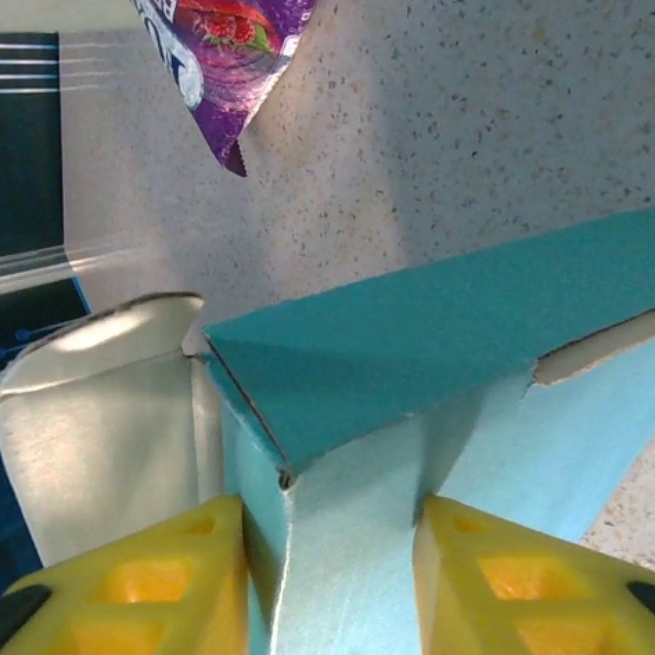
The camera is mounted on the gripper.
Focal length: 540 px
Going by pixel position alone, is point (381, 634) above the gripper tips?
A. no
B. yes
A
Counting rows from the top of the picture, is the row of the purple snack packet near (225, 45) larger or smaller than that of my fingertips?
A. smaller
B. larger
A
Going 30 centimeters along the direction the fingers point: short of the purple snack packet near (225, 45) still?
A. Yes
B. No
B
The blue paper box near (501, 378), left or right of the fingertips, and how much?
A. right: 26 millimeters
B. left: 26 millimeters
A
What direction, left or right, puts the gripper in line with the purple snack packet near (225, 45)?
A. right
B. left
B
